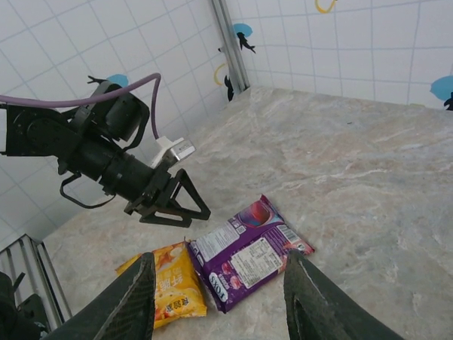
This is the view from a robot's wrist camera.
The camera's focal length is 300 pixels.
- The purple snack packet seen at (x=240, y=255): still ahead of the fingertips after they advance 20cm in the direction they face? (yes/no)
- Yes.
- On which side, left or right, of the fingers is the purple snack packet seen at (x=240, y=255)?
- Right.
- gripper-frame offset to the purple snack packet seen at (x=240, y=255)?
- Right: 3.2cm, down: 23.1cm, forward: 24.6cm.
